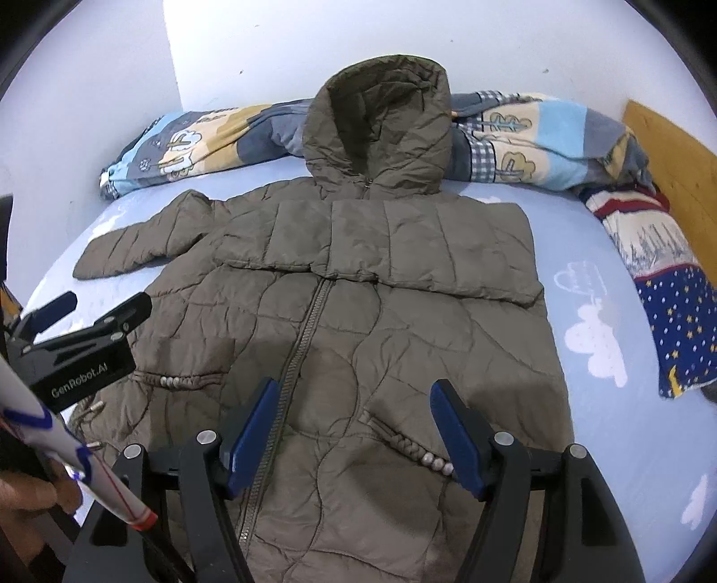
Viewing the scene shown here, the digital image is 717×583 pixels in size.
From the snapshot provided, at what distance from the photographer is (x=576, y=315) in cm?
28.6

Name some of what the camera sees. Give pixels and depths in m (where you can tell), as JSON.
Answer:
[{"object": "coat", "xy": [359, 323], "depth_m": 0.259}, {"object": "wooden headboard", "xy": [672, 166]}, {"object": "bed", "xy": [628, 404]}, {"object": "pillow", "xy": [668, 296]}, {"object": "rolled quilt", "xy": [529, 144], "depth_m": 0.428}, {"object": "white striped sleeve", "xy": [67, 453]}]

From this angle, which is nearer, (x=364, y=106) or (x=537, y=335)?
(x=537, y=335)

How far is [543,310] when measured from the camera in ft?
0.918

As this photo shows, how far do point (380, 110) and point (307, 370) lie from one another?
1.569ft

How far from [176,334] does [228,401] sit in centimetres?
10.9

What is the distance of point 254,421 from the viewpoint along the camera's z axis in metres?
0.081

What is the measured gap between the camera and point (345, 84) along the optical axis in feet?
1.154

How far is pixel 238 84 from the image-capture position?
774mm

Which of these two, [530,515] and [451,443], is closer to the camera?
[451,443]

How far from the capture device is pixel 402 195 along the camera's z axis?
0.423 metres

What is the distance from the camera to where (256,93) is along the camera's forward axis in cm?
80.9

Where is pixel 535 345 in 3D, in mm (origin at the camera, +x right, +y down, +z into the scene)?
(187, 37, 237)

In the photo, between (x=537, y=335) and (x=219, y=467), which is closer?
(x=219, y=467)

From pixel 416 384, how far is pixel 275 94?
114.4 cm

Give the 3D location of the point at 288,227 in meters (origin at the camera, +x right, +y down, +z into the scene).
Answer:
(-0.080, -0.100, 0.321)

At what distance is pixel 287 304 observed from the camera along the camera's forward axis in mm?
274

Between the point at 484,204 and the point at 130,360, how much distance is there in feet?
1.451
